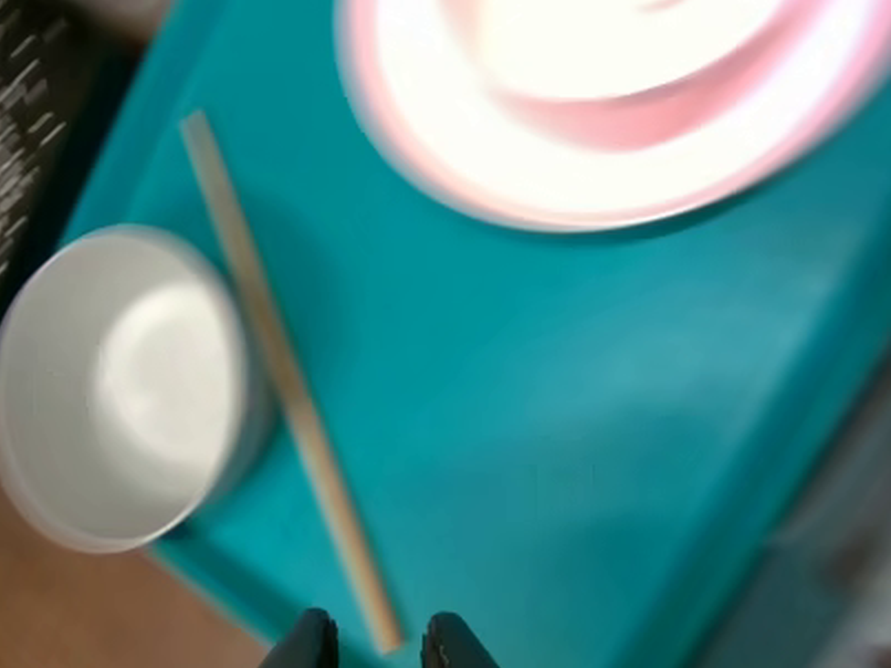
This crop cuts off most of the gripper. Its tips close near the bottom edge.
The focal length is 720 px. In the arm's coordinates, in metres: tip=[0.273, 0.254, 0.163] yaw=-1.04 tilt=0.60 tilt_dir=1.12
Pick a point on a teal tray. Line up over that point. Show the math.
Teal tray: pixel (586, 388)
Going straight down, the gripper lands at: (548, 515)
Gap right in the picture ≈ 0.013 m
Gap up in the picture ≈ 0.044 m
Picture right, in the arm's axes = (cos(yaw), sin(yaw)) = (cos(-1.04), sin(-1.04)) = (0.506, -0.862)
Picture up, in the arm's axes = (-sin(yaw), cos(yaw)) = (0.862, 0.506)
Move = gap right × picture right + gap up × picture up = 0.013 × (0.506, -0.862) + 0.044 × (0.862, 0.506) = (0.045, 0.011) m
Goal = tip + move = (0.273, 0.254) + (0.045, 0.011) = (0.318, 0.265) m
Distance to move = √(0.045² + 0.011²) = 0.046 m
Lined up before moving (within 0.02 m)? 0.046 ≥ 0.02, so no
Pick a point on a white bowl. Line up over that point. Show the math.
White bowl: pixel (124, 397)
Going straight down, the gripper lands at: (548, 515)
Gap right in the picture ≈ -0.185 m
Gap up in the picture ≈ 0.044 m
Picture right, in the arm's axes = (cos(yaw), sin(yaw)) = (cos(-1.04), sin(-1.04)) = (0.506, -0.862)
Picture up, in the arm's axes = (-sin(yaw), cos(yaw)) = (0.862, 0.506)
Move = gap right × picture right + gap up × picture up = -0.185 × (0.506, -0.862) + 0.044 × (0.862, 0.506) = (-0.056, 0.182) m
Goal = tip + move = (0.273, 0.254) + (-0.056, 0.182) = (0.217, 0.436) m
Distance to move = √((-0.056)² + 0.182²) = 0.190 m
Lined up before moving (within 0.02 m)? 0.190 ≥ 0.02, so no
